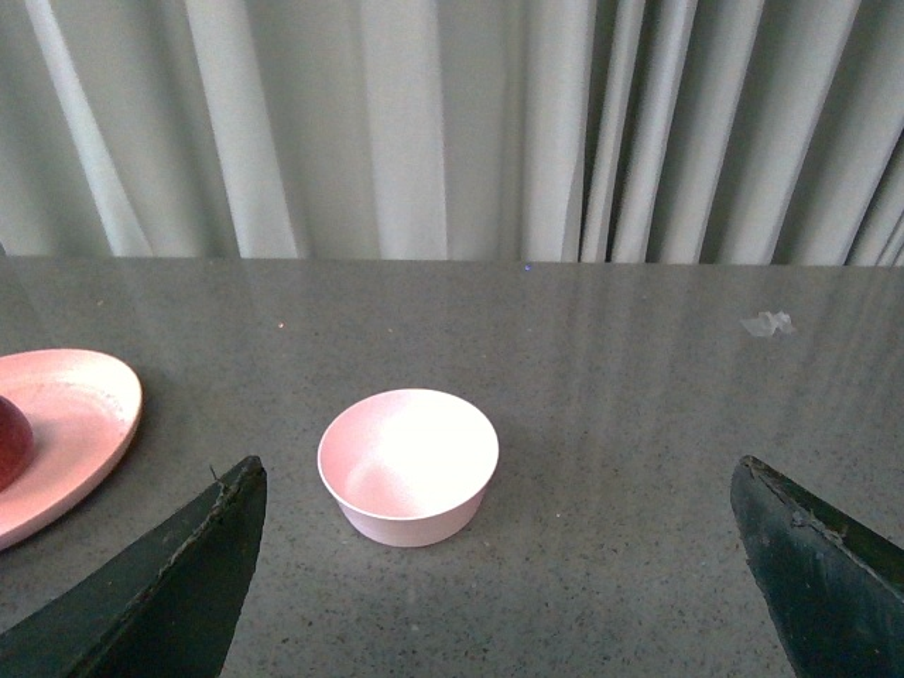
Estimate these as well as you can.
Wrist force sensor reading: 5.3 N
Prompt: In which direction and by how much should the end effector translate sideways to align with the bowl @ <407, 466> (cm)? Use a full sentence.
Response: The lateral shift required before the jaws line up with the bowl @ <407, 466> is 4.3 centimeters left.

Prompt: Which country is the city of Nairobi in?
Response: Kenya

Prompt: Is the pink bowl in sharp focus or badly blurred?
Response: In fairly sharp focus

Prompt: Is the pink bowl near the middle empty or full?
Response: Empty

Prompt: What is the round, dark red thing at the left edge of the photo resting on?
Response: A pink plate

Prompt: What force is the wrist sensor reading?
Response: The wrist sensor is reading a force of 5.3 N.

